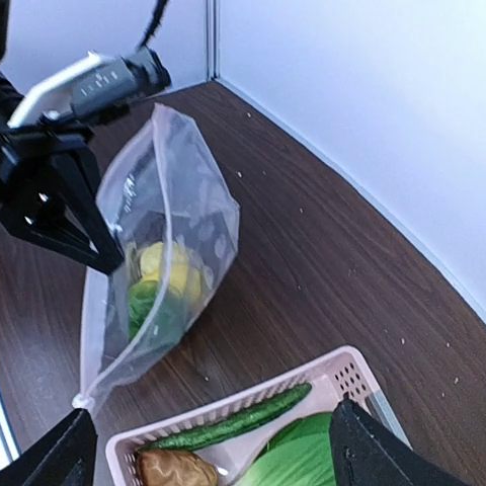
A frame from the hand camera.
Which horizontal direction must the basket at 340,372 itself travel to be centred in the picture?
left
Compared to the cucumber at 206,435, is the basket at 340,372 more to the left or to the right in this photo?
right
